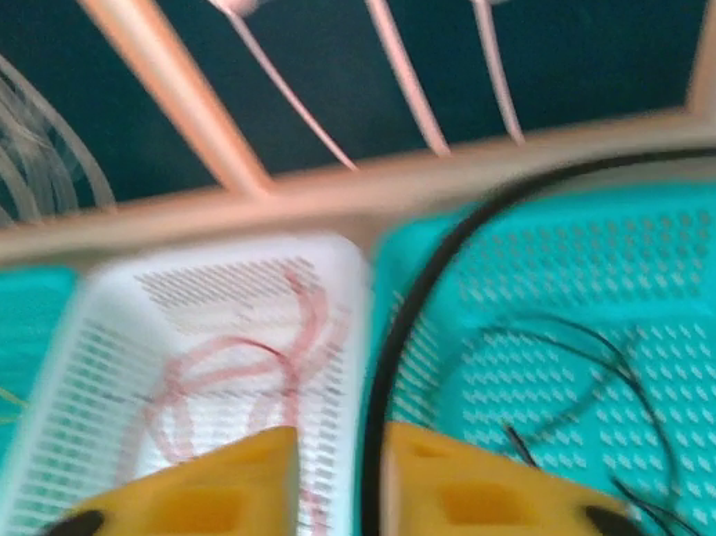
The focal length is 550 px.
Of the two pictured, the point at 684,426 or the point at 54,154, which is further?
the point at 54,154

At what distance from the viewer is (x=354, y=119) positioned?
1.293ft

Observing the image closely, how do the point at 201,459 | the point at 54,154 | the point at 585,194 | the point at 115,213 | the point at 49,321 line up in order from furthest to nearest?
1. the point at 49,321
2. the point at 115,213
3. the point at 54,154
4. the point at 585,194
5. the point at 201,459

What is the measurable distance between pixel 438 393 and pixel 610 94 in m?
0.240

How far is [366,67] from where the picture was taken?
0.355 m

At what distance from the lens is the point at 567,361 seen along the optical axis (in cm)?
41.5

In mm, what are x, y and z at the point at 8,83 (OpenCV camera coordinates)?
(-257, -136, 381)

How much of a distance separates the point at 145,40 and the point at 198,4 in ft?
0.163

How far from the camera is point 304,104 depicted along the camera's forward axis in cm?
38.4

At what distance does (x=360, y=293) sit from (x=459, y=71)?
16.1 cm

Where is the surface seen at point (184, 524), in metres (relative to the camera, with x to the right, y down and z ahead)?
(-0.023, 0.034, 0.071)

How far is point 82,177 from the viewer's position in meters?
0.469

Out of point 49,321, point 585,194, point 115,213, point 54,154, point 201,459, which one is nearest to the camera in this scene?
point 201,459

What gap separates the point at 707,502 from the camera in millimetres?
346

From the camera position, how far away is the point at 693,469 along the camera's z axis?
35.6 cm

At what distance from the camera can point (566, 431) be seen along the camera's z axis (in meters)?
0.391

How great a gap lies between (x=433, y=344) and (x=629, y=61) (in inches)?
9.17

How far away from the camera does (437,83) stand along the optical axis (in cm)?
36.3

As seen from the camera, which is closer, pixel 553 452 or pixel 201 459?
pixel 201 459

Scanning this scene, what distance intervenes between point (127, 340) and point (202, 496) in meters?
0.460

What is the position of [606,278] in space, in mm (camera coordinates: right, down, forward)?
(179, 7, 405)

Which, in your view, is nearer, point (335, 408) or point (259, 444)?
point (259, 444)

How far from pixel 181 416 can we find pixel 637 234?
1.303 ft
